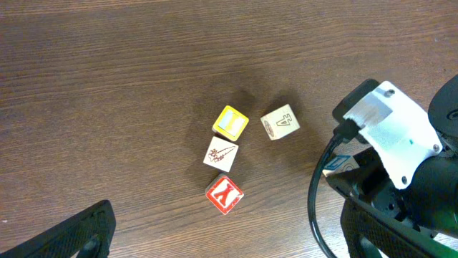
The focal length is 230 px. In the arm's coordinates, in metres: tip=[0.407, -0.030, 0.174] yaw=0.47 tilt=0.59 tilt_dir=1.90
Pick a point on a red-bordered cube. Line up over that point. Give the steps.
Red-bordered cube: at (225, 194)
Going straight down, the gripper lands at: (215, 178)
Gap right in the image ≈ 0.010 m
Gap up in the image ≈ -0.015 m
Image right, in the arm's axes = (cos(yaw), sin(yaw)) = (cos(0.47), sin(0.47)) = (0.892, 0.453)
Image up, in the arm's axes = (-sin(yaw), cos(yaw)) = (-0.453, 0.892)
Move = gap right × image right + gap up × image up = 0.010 × (0.892, 0.453) + (-0.015) × (-0.453, 0.892) = (0.016, -0.009) m
New position = tip + move = (0.407, -0.030) + (0.016, -0.009) = (0.423, -0.039) m
Distance to move = √(0.016² + (-0.009)²) = 0.018 m
Lined up already (within 0.02 m)? 0.018 < 0.02, so yes
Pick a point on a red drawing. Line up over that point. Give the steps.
Red drawing: at (215, 158)
Going straight down, the gripper lands at: (215, 178)
Gap right in the image ≈ 0.000 m
Gap up in the image ≈ 0.022 m
Image right, in the arm's axes = (cos(yaw), sin(yaw)) = (cos(0.47), sin(0.47)) = (0.892, 0.453)
Image up, in the arm's axes = (-sin(yaw), cos(yaw)) = (-0.453, 0.892)
Move = gap right × image right + gap up × image up = 0.000 × (0.892, 0.453) + 0.022 × (-0.453, 0.892) = (-0.010, 0.020) m
New position = tip + move = (0.407, -0.030) + (-0.010, 0.020) = (0.397, -0.010) m
Distance to move = √((-0.010)² + 0.020²) = 0.022 m
Lined up already (within 0.02 m)? 0.022 ≥ 0.02, so no
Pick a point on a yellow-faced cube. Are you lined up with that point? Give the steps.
Yellow-faced cube: at (231, 122)
Going straight down, the gripper lands at: (215, 178)
Gap right in the image ≈ 0.016 m
Gap up in the image ≈ 0.060 m
Image right, in the arm's axes = (cos(yaw), sin(yaw)) = (cos(0.47), sin(0.47)) = (0.892, 0.453)
Image up, in the arm's axes = (-sin(yaw), cos(yaw)) = (-0.453, 0.892)
Move = gap right × image right + gap up × image up = 0.016 × (0.892, 0.453) + 0.060 × (-0.453, 0.892) = (-0.013, 0.061) m
New position = tip + move = (0.407, -0.030) + (-0.013, 0.061) = (0.394, 0.031) m
Distance to move = √((-0.013)² + 0.061²) = 0.062 m
Lined up (within 0.02 m)? 0.062 ≥ 0.02, so no
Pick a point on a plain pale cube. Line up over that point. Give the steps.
Plain pale cube: at (280, 124)
Going straight down, the gripper lands at: (215, 178)
Gap right in the image ≈ 0.072 m
Gap up in the image ≈ 0.060 m
Image right, in the arm's axes = (cos(yaw), sin(yaw)) = (cos(0.47), sin(0.47)) = (0.892, 0.453)
Image up, in the arm's axes = (-sin(yaw), cos(yaw)) = (-0.453, 0.892)
Move = gap right × image right + gap up × image up = 0.072 × (0.892, 0.453) + 0.060 × (-0.453, 0.892) = (0.037, 0.086) m
New position = tip + move = (0.407, -0.030) + (0.037, 0.086) = (0.444, 0.056) m
Distance to move = √(0.037² + 0.086²) = 0.094 m
Lined up already (within 0.02 m)? 0.094 ≥ 0.02, so no
